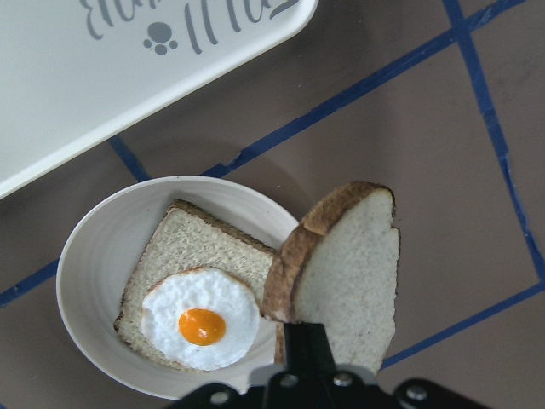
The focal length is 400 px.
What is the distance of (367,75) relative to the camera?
0.897 feet

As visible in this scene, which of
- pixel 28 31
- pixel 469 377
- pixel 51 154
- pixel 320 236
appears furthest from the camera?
pixel 469 377

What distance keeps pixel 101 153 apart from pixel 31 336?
0.568ft

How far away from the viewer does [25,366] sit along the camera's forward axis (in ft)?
1.108

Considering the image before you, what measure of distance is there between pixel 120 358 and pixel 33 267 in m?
0.098

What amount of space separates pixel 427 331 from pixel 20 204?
349 millimetres

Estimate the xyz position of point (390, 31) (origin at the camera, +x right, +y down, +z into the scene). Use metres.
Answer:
(0.078, -0.116, 0.264)

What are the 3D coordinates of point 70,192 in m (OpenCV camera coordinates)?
(-0.147, -0.008, 0.286)

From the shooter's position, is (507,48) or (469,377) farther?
(469,377)

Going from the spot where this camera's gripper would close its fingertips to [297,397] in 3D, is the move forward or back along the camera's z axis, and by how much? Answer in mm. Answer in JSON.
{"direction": "back", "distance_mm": 54}

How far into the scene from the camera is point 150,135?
0.276 meters

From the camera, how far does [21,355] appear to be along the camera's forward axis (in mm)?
333

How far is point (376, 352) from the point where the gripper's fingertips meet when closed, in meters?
0.052

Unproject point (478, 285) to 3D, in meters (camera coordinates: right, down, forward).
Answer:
(0.177, 0.070, 0.344)

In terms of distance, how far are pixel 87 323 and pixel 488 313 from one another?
1.117 ft

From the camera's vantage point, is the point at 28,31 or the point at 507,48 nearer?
the point at 28,31

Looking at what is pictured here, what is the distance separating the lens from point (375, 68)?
0.893ft

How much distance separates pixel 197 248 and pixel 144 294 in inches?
2.25

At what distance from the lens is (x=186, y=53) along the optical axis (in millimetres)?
257

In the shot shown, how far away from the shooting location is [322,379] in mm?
114

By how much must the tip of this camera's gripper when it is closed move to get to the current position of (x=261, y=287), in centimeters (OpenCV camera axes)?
(-2.2, 0.6, 14.5)

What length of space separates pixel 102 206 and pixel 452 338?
0.320 meters

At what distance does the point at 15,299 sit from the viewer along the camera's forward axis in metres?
0.314

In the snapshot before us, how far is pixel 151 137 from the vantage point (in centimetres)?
27.6

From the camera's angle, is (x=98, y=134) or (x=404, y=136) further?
(x=404, y=136)

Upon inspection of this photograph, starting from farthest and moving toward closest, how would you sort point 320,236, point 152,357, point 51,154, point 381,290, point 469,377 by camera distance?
point 469,377 → point 152,357 → point 51,154 → point 381,290 → point 320,236

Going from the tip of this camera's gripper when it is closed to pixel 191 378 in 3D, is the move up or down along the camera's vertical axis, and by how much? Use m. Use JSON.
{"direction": "down", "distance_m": 0.089}
